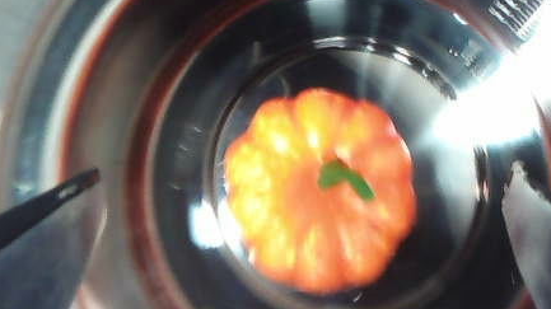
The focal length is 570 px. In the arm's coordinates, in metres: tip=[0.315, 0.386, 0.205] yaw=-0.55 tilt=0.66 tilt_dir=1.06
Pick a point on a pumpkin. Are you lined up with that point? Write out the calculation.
Pumpkin: at (320, 190)
Spot straight below the gripper: (309, 209)
Gap right in the picture ≈ 0.003 m
Gap up in the picture ≈ 0.008 m
Picture right, in the arm's axes = (cos(yaw), sin(yaw)) = (cos(-0.55), sin(-0.55)) = (0.853, -0.523)
Picture up, in the arm's axes = (-sin(yaw), cos(yaw)) = (0.523, 0.853)
Move = gap right * picture right + gap up * picture up = 0.003 * (0.853, -0.523) + 0.008 * (0.523, 0.853) = (0.007, 0.005) m
New position = tip + move = (0.315, 0.386) + (0.007, 0.005) = (0.322, 0.391) m
Distance to move = sqrt(0.007^2 + 0.005^2) = 0.009 m
Lined up (within 0.02 m)? 0.009 < 0.02, so yes
